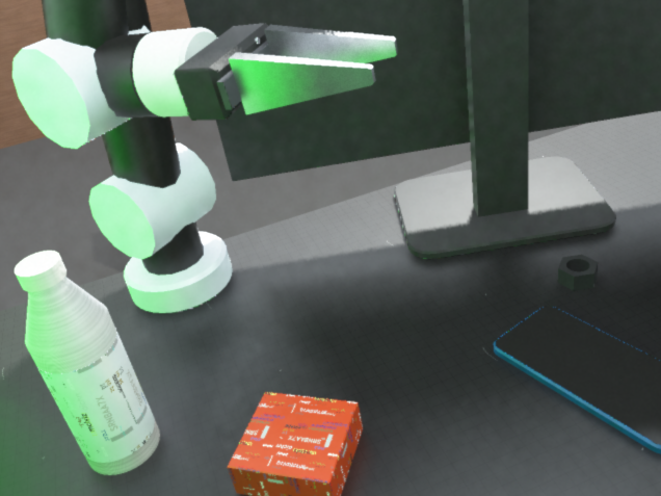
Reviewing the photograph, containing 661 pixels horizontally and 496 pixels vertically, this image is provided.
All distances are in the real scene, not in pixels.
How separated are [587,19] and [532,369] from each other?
352 mm

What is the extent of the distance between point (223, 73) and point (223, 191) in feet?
7.943

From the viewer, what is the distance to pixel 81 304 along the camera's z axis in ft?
1.529

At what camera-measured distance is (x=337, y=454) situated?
469 mm

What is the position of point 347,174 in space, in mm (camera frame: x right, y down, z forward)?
(72, -310, 2810)

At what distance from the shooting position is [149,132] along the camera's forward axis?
1.991ft

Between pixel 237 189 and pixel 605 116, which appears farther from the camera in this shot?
pixel 237 189

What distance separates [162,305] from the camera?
685 mm

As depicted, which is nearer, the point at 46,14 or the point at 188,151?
the point at 46,14

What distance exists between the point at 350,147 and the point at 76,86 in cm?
29.8

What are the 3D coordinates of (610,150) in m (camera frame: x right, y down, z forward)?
(0.350, -0.122, 0.838)

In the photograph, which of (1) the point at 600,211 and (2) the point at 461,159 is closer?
(1) the point at 600,211

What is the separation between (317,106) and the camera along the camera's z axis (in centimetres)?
68.9

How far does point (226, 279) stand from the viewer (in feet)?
2.343

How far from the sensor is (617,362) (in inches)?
20.84

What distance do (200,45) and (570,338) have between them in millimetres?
380

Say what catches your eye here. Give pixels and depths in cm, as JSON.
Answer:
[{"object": "monitor", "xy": [457, 98], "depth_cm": 69.1}, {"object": "box", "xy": [296, 447], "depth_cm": 48.0}, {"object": "bottle", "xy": [85, 367], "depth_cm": 47.0}]

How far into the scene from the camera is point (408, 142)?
2.346ft
